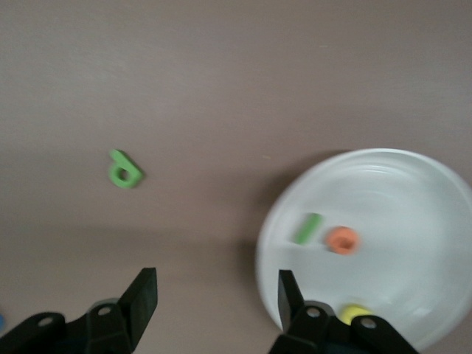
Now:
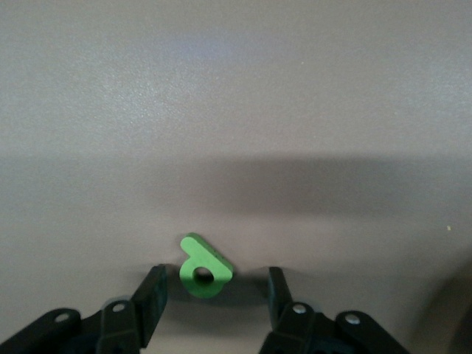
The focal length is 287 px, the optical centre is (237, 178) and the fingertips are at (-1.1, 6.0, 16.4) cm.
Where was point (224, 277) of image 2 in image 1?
[135, 175]
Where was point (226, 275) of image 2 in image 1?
[136, 174]
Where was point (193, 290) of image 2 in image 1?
[115, 181]
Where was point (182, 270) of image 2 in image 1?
[111, 169]
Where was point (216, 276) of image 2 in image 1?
[130, 174]
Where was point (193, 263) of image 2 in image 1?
[118, 166]
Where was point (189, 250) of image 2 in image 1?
[116, 158]
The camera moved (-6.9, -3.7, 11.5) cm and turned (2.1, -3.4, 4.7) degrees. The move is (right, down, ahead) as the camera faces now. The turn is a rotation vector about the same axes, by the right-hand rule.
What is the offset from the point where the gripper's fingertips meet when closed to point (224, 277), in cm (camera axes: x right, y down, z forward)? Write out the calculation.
Same point in image 1: (135, 175)
Lens distortion: small
With the camera's turn undone = (135, 175) rotated by (-2.1, 3.4, -4.7) degrees = (154, 193)
Parallax in y = 193 - 277 = -84 px
Pixels from centre = 193 - 178 = 15 px
Depth = (focal length · move down - pixels from centre · move ahead) / parallax = (287 · (-3.7) - 15 · 11.5) / (-84) = (-1061.9 - 172.5) / (-84) = -1234.4 / (-84) = 14.7 cm
Right of the camera = (x - centre x) · depth / focal length = (224 - 237) · 14.7 / 287 = -0.7 cm
Down from the camera = (y - centre y) · depth / focal length = (277 - 178) · 14.7 / 287 = 5.1 cm
From the fingertips = (right, down, depth) - fingertips = (-0.7, 5.1, 14.7) - (-1.1, 6.0, 16.4) = (0.4, -0.9, -1.7) cm
If I closed now, would that point be between the fingertips? maybe
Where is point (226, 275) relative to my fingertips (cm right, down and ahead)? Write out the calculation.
Same point in image 1: (136, 174)
Lens distortion: small
With the camera's turn undone = (136, 174) rotated by (-2.1, 3.4, -4.7) degrees = (155, 192)
Parallax in y = 192 - 275 = -83 px
Pixels from centre = 192 - 178 = 14 px
Depth = (focal length · move down - pixels from centre · move ahead) / parallax = (287 · (-3.7) - 14 · 11.5) / (-83) = (-1061.9 - 161) / (-83) = -1222.9 / (-83) = 14.7 cm
Right of the camera = (x - centre x) · depth / focal length = (226 - 237) · 14.7 / 287 = -0.6 cm
Down from the camera = (y - centre y) · depth / focal length = (275 - 178) · 14.7 / 287 = 5.0 cm
From the fingertips = (right, down, depth) - fingertips = (-0.6, 5.0, 14.7) - (-1.1, 6.0, 16.4) = (0.5, -1.0, -1.7) cm
If I closed now, would that point be between the fingertips? maybe
